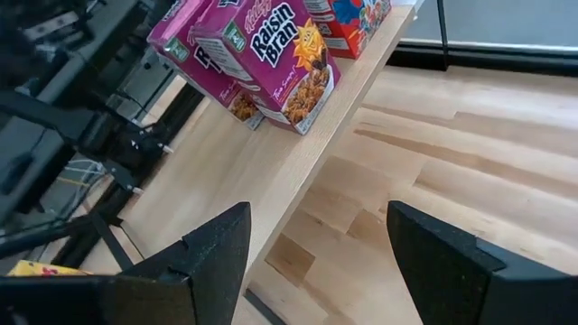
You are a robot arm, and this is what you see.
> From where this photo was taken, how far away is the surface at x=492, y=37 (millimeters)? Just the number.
386
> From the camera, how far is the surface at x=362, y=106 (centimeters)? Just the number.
45.1
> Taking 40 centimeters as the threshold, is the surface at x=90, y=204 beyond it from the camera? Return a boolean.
True
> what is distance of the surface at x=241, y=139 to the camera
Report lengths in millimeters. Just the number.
316
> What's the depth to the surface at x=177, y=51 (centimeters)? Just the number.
23.0
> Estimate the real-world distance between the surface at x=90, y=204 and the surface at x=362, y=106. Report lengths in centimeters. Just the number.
66.8
